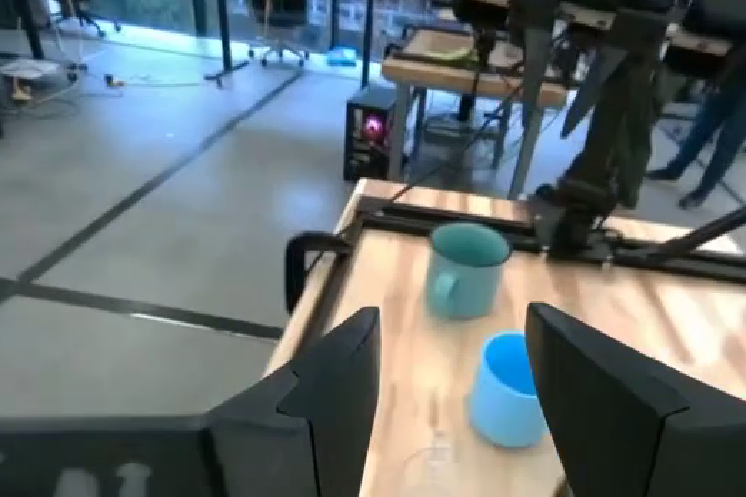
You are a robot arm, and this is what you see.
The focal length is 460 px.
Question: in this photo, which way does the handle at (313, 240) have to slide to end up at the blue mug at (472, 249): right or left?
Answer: right

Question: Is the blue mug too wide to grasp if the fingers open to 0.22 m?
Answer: No

